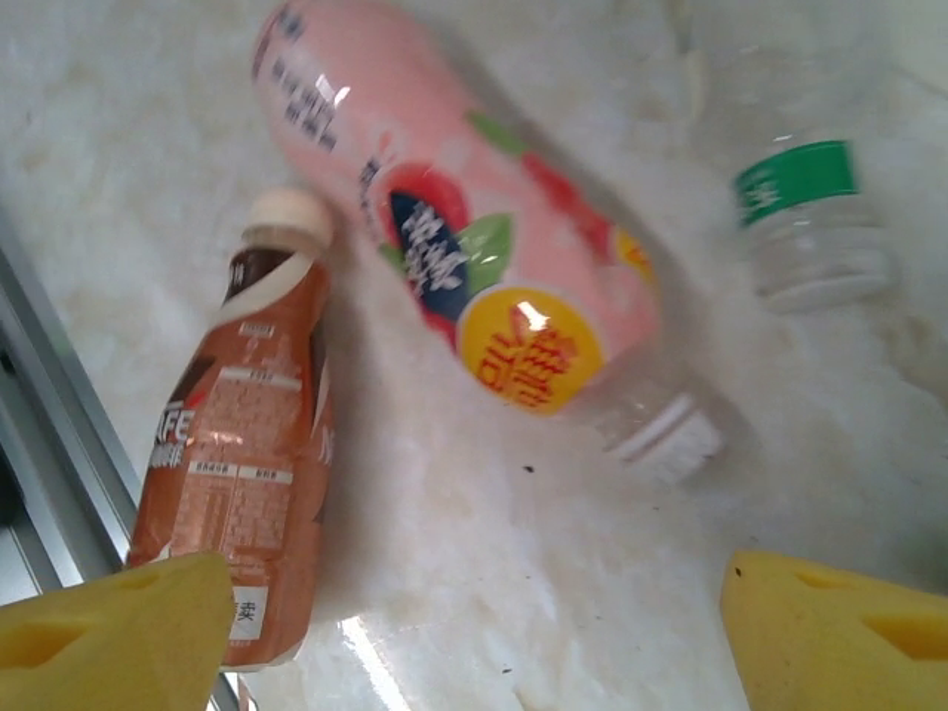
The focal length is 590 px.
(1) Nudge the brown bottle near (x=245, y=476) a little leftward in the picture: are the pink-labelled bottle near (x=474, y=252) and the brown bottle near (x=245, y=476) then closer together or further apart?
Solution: further apart
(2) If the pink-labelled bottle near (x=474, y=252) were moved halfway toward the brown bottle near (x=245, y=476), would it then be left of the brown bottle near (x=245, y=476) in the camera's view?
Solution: no
